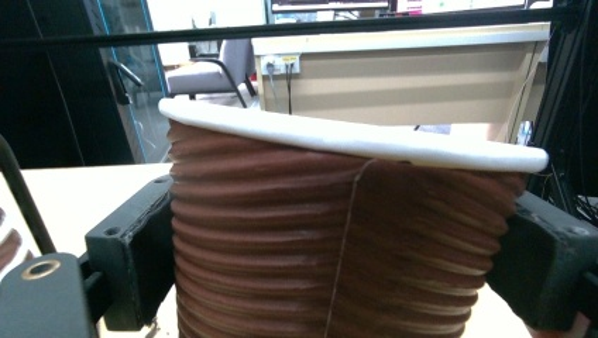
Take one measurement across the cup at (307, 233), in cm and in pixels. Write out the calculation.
True size ≈ 7.1 cm
Edges: (174, 217), (489, 256)
Apparent size = sqrt((489 - 174)^2 + (256 - 217)^2) = 317 px
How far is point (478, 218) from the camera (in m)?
0.062
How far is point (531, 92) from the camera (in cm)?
132.6
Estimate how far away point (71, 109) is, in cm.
117.8
